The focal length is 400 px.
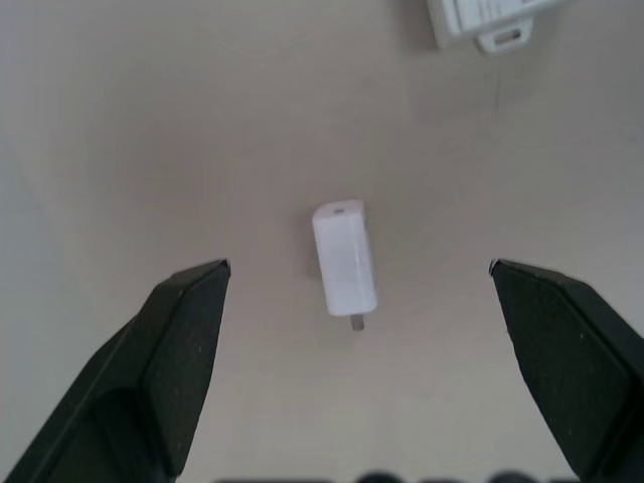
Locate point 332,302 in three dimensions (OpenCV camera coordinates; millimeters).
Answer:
(5, 29, 192)

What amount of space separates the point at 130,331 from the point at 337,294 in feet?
0.43

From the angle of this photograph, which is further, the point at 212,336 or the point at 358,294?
the point at 358,294

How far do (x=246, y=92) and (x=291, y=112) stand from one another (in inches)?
0.98

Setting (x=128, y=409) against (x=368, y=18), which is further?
(x=368, y=18)

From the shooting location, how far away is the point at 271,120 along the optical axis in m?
0.20

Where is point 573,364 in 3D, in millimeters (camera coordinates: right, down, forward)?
(44, 22, 70)

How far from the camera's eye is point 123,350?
0.204 feet

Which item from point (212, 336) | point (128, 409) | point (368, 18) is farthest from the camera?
point (368, 18)

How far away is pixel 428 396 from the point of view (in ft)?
0.72

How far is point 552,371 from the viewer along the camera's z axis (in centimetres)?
7.6

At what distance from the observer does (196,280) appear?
0.263 feet

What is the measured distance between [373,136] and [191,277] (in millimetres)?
137

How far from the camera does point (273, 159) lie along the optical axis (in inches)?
8.07

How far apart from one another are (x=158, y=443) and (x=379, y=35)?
0.18 meters

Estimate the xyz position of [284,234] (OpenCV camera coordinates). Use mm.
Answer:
(-20, -4, 213)

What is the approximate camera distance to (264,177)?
0.682 ft

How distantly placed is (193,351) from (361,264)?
0.386 ft

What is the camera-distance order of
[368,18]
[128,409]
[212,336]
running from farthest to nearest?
[368,18] → [212,336] → [128,409]

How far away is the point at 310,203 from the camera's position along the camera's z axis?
207 mm

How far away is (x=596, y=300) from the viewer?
0.07 m

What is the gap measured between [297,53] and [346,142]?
48mm

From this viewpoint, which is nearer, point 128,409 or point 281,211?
point 128,409
